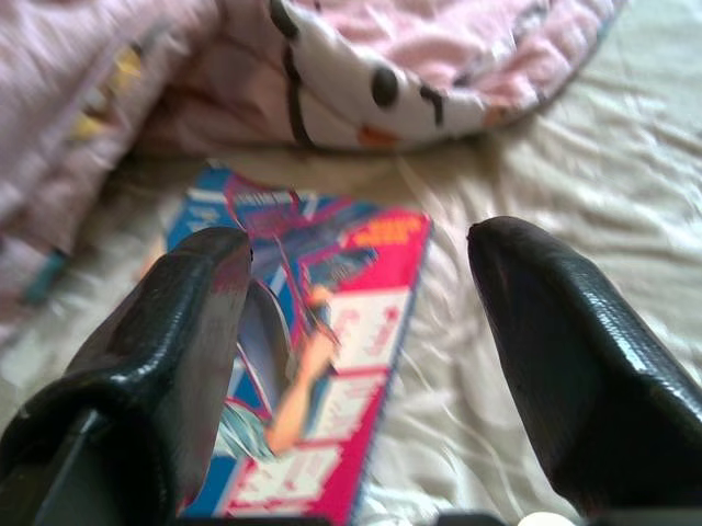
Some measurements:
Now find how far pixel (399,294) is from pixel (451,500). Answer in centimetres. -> ~9.9 centimetres
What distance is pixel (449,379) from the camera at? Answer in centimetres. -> Maybe 22.4 centimetres.
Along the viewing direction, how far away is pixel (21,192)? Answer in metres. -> I'd say 0.224 metres.
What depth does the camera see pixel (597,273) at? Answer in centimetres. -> I'd say 6.6 centimetres.
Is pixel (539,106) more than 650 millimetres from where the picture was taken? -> Nope
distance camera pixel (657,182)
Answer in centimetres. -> Its depth is about 28.8 centimetres.
